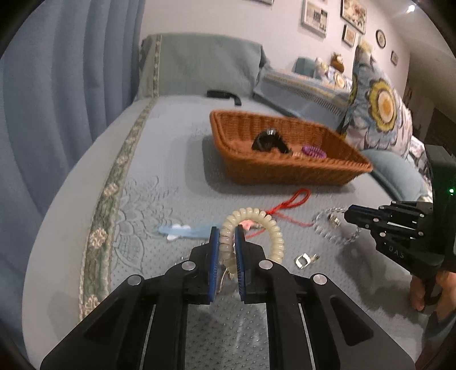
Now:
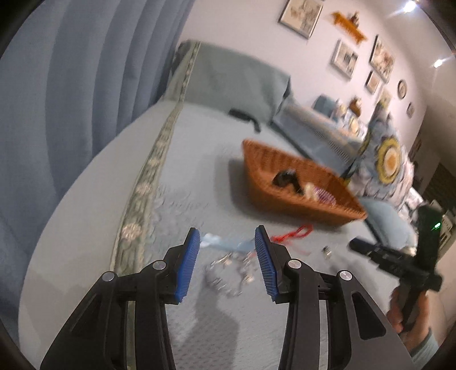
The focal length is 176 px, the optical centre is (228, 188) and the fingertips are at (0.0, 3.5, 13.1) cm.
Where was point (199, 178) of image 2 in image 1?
[169, 164]
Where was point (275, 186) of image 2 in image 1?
[256, 152]
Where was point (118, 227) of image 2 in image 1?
[86, 236]
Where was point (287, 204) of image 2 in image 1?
[274, 169]
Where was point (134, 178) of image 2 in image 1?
[102, 181]
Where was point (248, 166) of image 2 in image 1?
[220, 136]
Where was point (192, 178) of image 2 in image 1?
[161, 166]
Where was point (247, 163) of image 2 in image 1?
[218, 134]
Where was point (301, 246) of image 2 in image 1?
[299, 217]
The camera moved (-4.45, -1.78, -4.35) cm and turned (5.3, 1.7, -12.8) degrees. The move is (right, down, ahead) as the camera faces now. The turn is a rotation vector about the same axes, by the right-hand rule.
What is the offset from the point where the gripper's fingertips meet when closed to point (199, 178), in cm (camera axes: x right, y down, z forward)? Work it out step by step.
Same point in image 1: (169, 164)
Lens distortion: too large to triangulate
Depth ≈ 31.9 cm
Right of the camera = (x - centre x) * depth / focal length = (199 - 228) * 31.9 / 176 = -5.3 cm
Down from the camera = (y - centre y) * depth / focal length = (178 - 188) * 31.9 / 176 = -1.8 cm
Offset = (right, down, depth) - fingertips = (-5.3, -1.8, 31.9) - (0.0, 3.5, 13.1) = (-5.3, -5.3, 18.8) cm
Is that point where the fingertips would close? no
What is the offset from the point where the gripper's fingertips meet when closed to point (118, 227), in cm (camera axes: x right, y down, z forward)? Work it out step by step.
Same point in image 1: (86, 236)
Lens distortion: too large to triangulate
Depth ≈ 18.5 cm
Right of the camera ≈ -13.6 cm
Down from the camera ≈ 4.9 cm
Offset = (right, down, depth) - fingertips = (-13.6, 4.9, 18.5) - (0.0, 3.5, 13.1) = (-13.6, 1.4, 5.4) cm
Is that point where the fingertips would close? no
